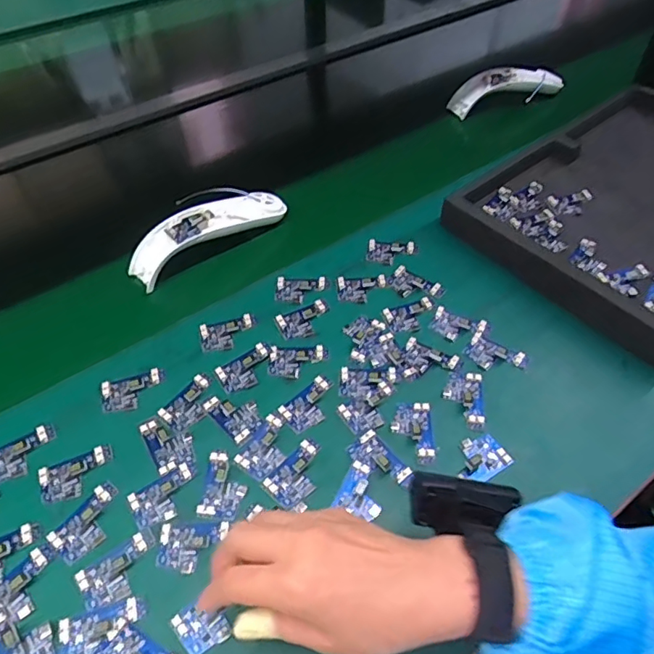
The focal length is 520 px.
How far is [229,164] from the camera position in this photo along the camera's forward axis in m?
2.421

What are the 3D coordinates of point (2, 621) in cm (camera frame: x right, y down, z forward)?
(-22.8, 20.7, 36.7)

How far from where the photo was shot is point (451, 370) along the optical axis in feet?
1.668

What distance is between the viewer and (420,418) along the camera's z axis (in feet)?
1.551

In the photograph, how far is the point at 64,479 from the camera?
1.423 feet

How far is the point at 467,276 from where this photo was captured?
24.12 inches

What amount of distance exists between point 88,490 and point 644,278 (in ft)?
1.893

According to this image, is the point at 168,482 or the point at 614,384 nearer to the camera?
the point at 168,482

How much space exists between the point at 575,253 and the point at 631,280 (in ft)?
0.219

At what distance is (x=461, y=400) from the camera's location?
484mm

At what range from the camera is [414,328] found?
540 millimetres

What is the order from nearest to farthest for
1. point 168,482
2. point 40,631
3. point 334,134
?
point 40,631 < point 168,482 < point 334,134

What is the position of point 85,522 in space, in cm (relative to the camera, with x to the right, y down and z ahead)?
(-19.1, 15.4, 41.3)

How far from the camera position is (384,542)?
0.307 meters

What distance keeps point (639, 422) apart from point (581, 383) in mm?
60

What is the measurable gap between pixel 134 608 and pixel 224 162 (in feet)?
7.755

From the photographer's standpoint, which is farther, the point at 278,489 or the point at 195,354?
the point at 195,354

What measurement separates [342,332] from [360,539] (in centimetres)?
25.8

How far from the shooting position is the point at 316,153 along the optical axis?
1.851 metres

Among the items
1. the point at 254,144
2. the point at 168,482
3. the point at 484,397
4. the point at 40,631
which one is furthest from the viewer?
the point at 254,144

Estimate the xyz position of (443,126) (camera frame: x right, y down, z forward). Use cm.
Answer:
(19.1, -33.0, 85.9)

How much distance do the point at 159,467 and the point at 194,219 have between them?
0.286 metres
